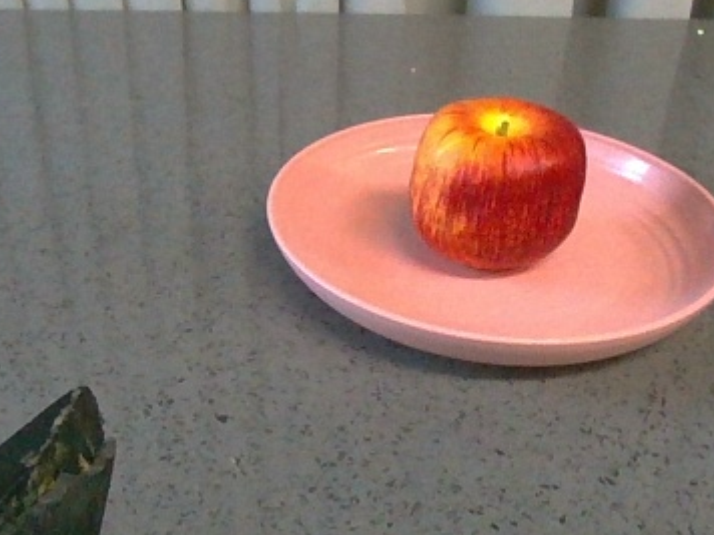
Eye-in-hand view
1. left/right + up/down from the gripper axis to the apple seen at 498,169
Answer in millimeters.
46 mm to the right, 61 mm down
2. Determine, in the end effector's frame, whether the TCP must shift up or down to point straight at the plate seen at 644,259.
down
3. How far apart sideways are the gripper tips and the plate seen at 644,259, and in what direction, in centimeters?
11.7 cm to the right
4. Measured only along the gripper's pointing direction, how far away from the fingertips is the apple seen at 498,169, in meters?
0.193 m
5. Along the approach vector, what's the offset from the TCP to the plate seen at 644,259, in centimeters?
21.4 cm
